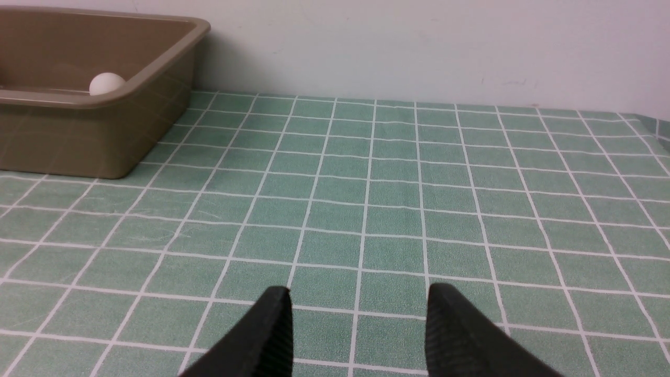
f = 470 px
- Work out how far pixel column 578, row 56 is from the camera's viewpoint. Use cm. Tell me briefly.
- Roughly 53 cm from the viewpoint.
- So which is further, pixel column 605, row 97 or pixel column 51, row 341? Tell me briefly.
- Pixel column 605, row 97 is more distant.
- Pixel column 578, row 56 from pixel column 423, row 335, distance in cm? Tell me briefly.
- 40 cm
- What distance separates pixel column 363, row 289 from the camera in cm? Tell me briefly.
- Pixel column 363, row 289 sits about 32 cm away.
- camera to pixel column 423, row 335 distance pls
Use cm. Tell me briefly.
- 29 cm from the camera.
